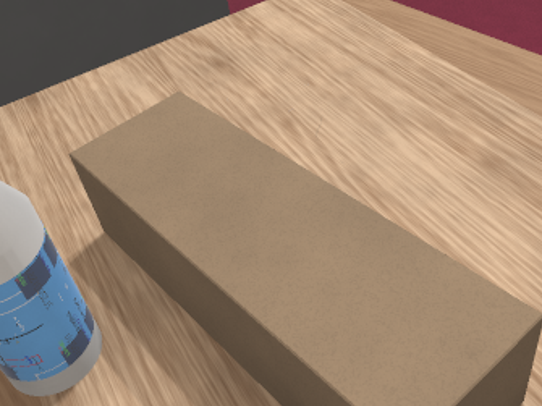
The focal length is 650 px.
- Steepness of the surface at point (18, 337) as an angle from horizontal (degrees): 90
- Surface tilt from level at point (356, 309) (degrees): 0
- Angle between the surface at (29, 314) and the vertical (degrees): 0
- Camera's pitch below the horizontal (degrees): 43
